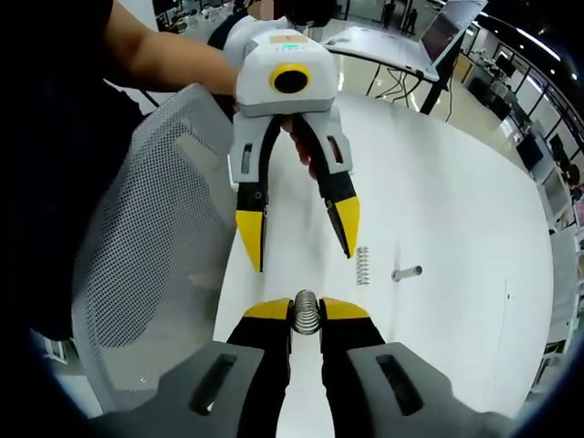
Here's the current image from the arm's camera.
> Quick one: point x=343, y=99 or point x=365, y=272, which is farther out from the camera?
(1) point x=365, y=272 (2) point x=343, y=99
2
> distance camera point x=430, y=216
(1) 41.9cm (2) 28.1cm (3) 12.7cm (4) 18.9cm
2
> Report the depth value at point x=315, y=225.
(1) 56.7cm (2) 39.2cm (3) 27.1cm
3
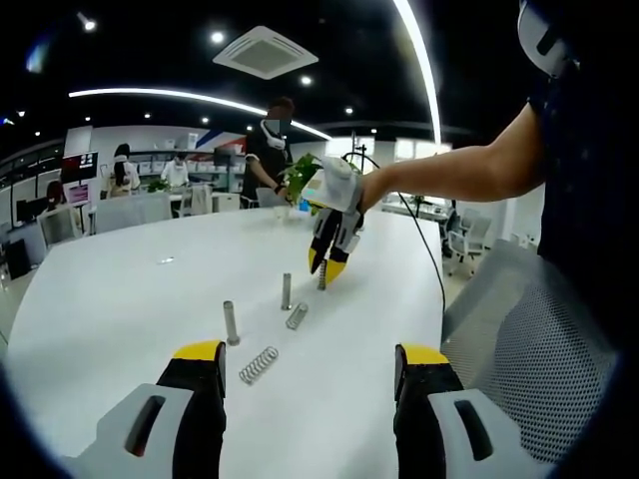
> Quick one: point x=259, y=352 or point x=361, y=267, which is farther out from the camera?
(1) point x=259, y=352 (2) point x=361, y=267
2
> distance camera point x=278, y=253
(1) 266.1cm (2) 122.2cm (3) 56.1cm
3
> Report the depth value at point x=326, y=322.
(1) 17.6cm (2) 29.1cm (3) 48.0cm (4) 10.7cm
2
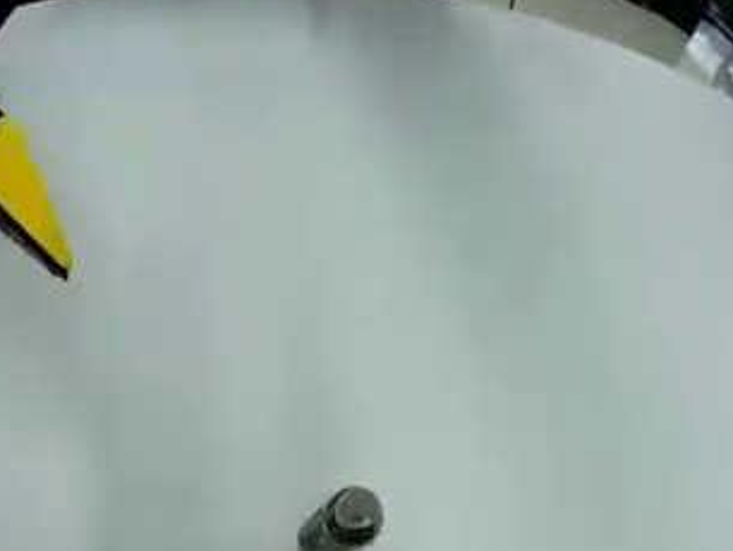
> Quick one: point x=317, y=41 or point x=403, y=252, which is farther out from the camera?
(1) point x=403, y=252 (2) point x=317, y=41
2
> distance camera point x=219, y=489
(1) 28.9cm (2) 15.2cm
2
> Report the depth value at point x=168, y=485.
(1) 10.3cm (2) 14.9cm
2
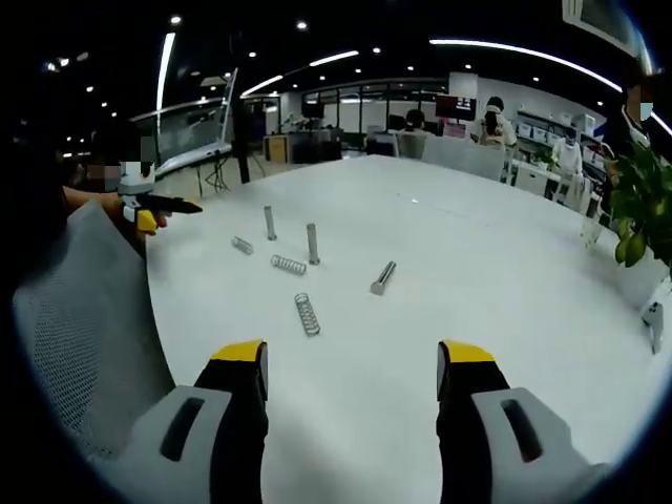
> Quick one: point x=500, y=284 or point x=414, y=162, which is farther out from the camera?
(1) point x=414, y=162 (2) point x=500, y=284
1
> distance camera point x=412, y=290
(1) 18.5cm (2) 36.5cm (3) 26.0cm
3
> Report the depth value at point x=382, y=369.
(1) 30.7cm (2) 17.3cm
2
